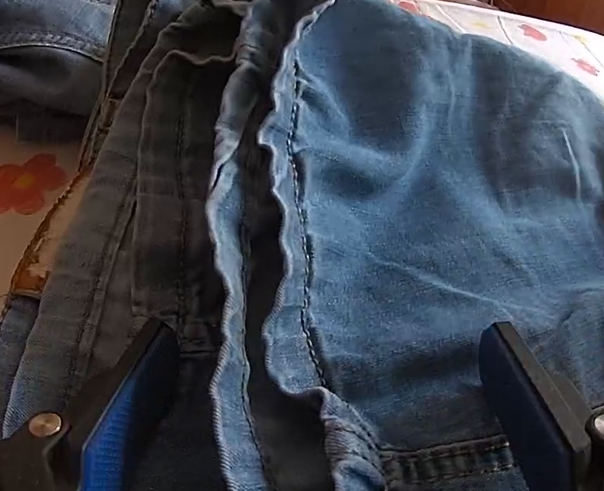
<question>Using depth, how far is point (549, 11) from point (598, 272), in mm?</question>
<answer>approximately 1988mm</answer>
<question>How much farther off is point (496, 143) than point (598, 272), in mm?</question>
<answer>approximately 23mm</answer>
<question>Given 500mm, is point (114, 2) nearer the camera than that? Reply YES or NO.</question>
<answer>YES</answer>
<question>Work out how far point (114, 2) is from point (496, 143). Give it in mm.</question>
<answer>approximately 221mm</answer>
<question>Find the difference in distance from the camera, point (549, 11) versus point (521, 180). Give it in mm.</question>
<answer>approximately 1446mm</answer>
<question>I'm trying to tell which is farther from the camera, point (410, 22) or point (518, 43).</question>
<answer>point (518, 43)</answer>
